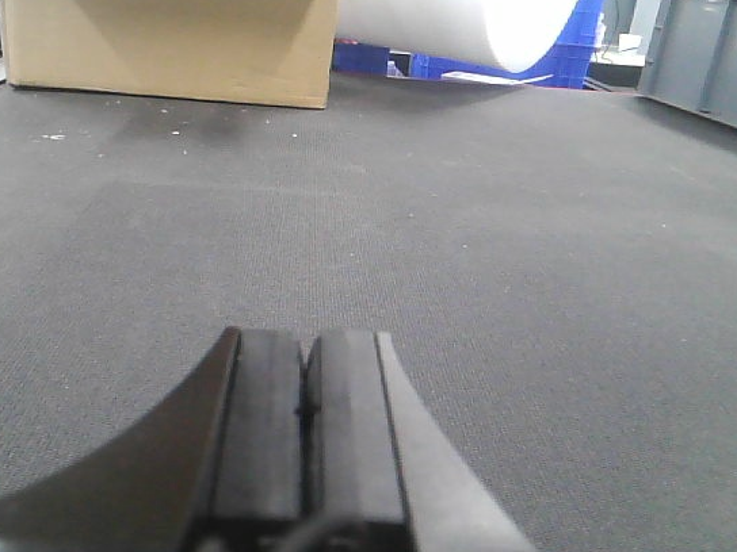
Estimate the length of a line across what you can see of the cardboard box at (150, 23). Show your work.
Real size ≈ 44.4 cm
Edges: (2, 23), (335, 23)
Size in the image = 335 - 2 = 333 px
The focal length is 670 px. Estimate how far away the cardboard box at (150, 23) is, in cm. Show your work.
Distance = focal length · real size / size in the image = 670 · 44.4 / 333 = 89.3 cm
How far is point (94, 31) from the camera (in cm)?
90.6
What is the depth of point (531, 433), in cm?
32.6
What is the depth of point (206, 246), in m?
0.50
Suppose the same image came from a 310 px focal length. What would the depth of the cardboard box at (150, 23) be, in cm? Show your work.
Distance = focal length · real size / size in the image = 310 · 44.4 / 333 = 41.3 cm
